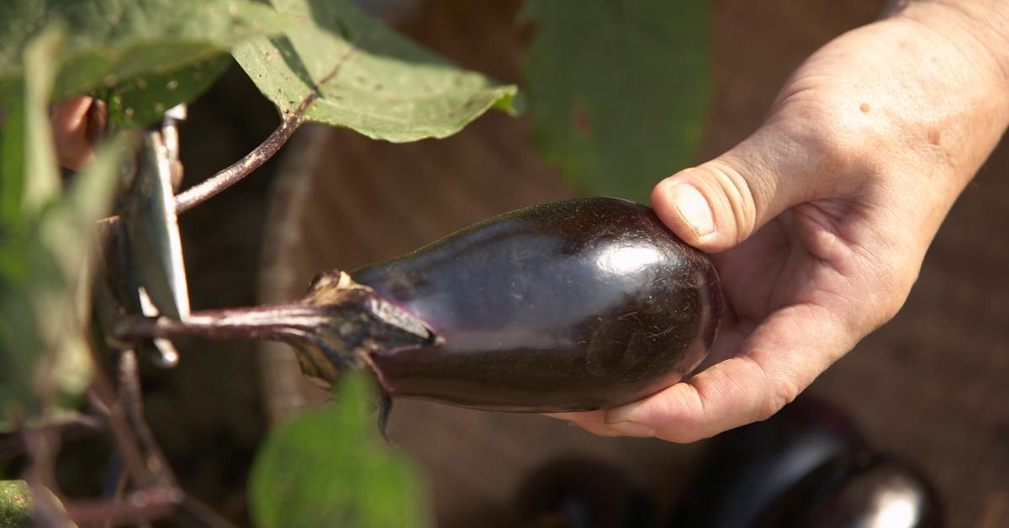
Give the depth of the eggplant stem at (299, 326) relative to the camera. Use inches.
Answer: 17.4 in.
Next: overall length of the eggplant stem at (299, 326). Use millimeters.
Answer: 100 mm.
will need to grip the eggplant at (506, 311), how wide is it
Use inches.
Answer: 2.5 in.
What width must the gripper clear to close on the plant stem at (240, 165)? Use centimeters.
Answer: 0.6 cm.
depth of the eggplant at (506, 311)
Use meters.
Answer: 0.467 m.
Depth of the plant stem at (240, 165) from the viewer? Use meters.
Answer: 0.483 m.
